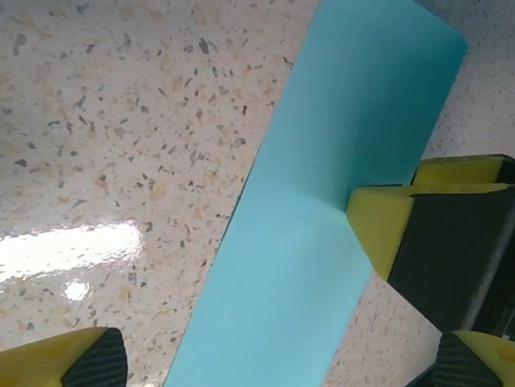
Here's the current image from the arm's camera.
Prompt: What is the depth gap between the gripper fingertips and the blue paper sheet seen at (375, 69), along the approach direction only? Reply in plain English.
Response: The along-axis distance from the fingertips to the blue paper sheet works out to 14.6cm.

Prompt: How much up-down offset separates the blue paper sheet from the TCP's approach line in the tool frame? Reply in plain English.
Response: In the end effector frame, the vertical misalignment between the approach axis and the blue paper sheet is 2.2cm up.

Prompt: From the jaws, how far left or right is the blue paper sheet? Reply in plain English.
Response: To line the gripper up with the blue paper sheet, it needs to move 4.3cm to the right.

